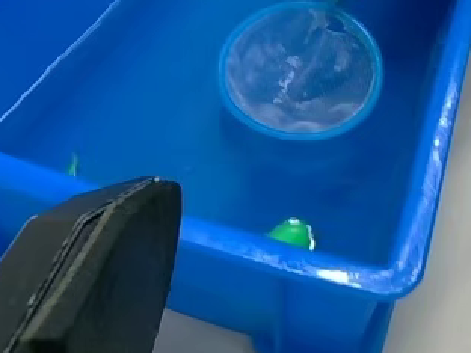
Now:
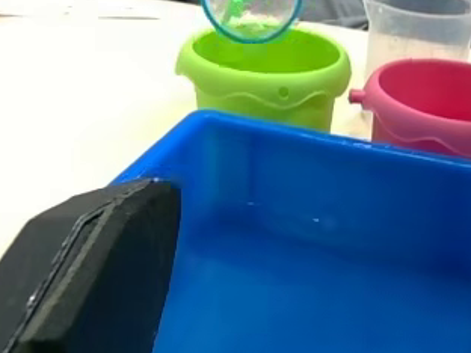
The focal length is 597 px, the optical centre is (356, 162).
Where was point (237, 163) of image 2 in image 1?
out of view
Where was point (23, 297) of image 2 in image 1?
on the gripper
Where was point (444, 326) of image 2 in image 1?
[422, 12]
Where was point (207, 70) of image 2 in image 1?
out of view
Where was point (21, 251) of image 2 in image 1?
on the gripper
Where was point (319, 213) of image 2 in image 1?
out of view
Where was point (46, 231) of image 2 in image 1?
on the gripper
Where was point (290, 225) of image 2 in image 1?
out of view
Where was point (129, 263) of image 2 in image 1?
on the gripper
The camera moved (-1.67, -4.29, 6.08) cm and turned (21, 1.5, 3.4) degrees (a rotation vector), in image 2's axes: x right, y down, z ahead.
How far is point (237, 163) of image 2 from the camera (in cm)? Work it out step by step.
Same point in image 1: out of view, so can't triangulate
Depth ~ 34.2 cm
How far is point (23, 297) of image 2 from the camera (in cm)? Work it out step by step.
Same point in image 1: it moves with the camera, so can't triangulate
Depth ~ 5.9 cm
